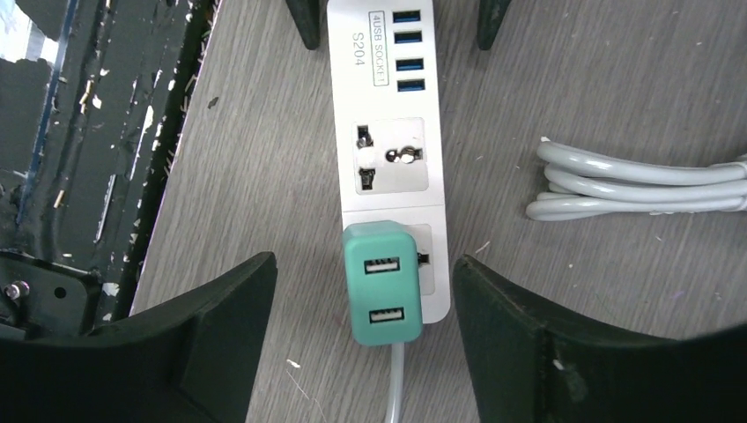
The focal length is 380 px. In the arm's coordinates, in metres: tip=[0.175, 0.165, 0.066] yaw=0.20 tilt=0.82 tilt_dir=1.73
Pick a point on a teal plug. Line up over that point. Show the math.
Teal plug: pixel (380, 247)
Going straight down, the gripper lands at: (361, 262)
Gap right in the image ≈ 0.007 m
Gap up in the image ≈ 0.008 m
Image right, in the arm's axes = (cos(yaw), sin(yaw)) = (cos(0.20), sin(0.20)) = (0.980, 0.199)
Image up, in the arm's axes = (-sin(yaw), cos(yaw)) = (-0.199, 0.980)
Move = gap right × image right + gap up × image up = 0.007 × (0.980, 0.199) + 0.008 × (-0.199, 0.980) = (0.005, 0.009) m
New position = tip + move = (0.175, 0.165) + (0.005, 0.009) = (0.180, 0.174) m
Distance to move = √(0.005² + 0.009²) = 0.010 m
Lined up to begin with (within 0.02 m)? 0.010 < 0.02, so yes
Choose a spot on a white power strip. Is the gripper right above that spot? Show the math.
White power strip: pixel (382, 35)
Going straight down, the gripper lands at: (361, 262)
Gap right in the image ≈ 0.011 m
Gap up in the image ≈ 0.098 m
Image right, in the arm's axes = (cos(yaw), sin(yaw)) = (cos(0.20), sin(0.20)) = (0.980, 0.199)
Image up, in the arm's axes = (-sin(yaw), cos(yaw)) = (-0.199, 0.980)
Move = gap right × image right + gap up × image up = 0.011 × (0.980, 0.199) + 0.098 × (-0.199, 0.980) = (-0.009, 0.098) m
New position = tip + move = (0.175, 0.165) + (-0.009, 0.098) = (0.166, 0.263) m
Distance to move = √((-0.009)² + 0.098²) = 0.098 m
Lined up (within 0.02 m)? 0.098 ≥ 0.02, so no
